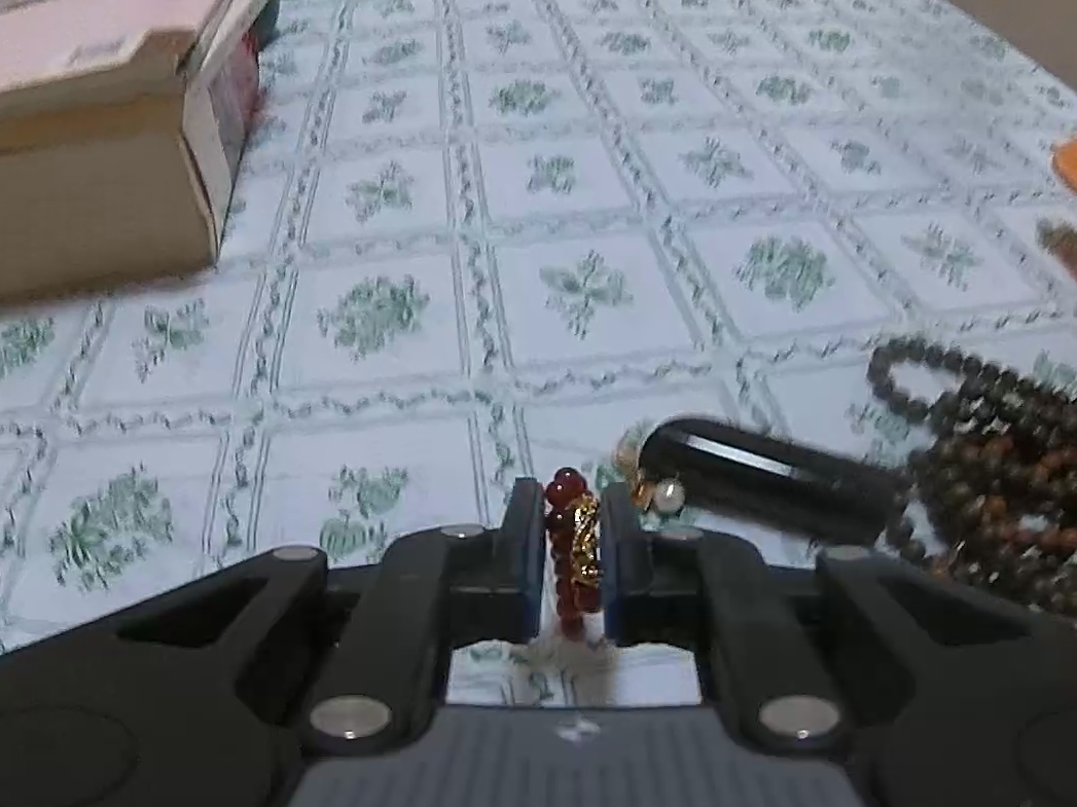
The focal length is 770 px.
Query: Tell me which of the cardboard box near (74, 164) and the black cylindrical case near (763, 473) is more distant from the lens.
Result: The cardboard box
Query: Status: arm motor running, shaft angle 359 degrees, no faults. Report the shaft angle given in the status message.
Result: 359 degrees
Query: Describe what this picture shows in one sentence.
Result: A black gripper holds a small bunch of dark red beads with a gold-coloured piece above a white cloth with a green floral pattern, with a black rounded object, a pile of dark beads and a box nearby.
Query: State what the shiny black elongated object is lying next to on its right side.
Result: It is lying next to a pile of dark beads.
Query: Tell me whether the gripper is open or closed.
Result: The gripper is mostly closed, with its jaws around some red beads.
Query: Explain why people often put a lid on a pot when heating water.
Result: A lid traps heat and steam, so the water boils faster and uses less energy.
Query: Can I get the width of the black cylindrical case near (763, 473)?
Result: 0.026 m
